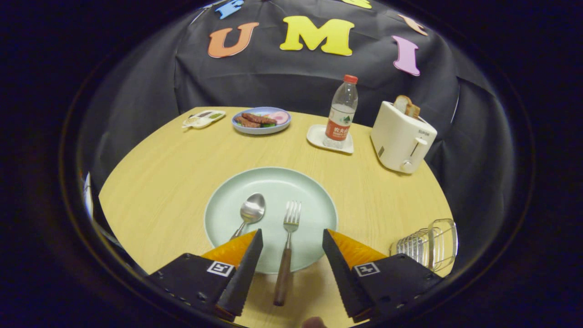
Range to the fork at (287, 246)?
A) 368 mm B) 254 mm C) 175 mm D) 121 mm
Answer:
C
Let me check the distance from the fork at (287, 246) to the surface at (227, 197).
A) 134 mm B) 70 mm C) 36 mm
Answer:
A
How much distance separates the camera from the surface at (280, 181)?
A) 271 mm B) 124 mm C) 183 mm
Answer:
A
Which is further into the scene, the surface at (227, 197) or the surface at (313, 123)?
A) the surface at (227, 197) B) the surface at (313, 123)
Answer:
B
Of the surface at (266, 78) and the surface at (370, 264), which sits deeper in the scene?
A) the surface at (370, 264) B) the surface at (266, 78)
Answer:
B
Which of the surface at (367, 127) or the surface at (185, 186) is the shorter distance from the camera?
A) the surface at (367, 127) B) the surface at (185, 186)
Answer:
B
How much is the distance from the surface at (185, 186) to the surface at (313, 123)?
A) 223 mm B) 105 mm C) 474 mm
Answer:
C
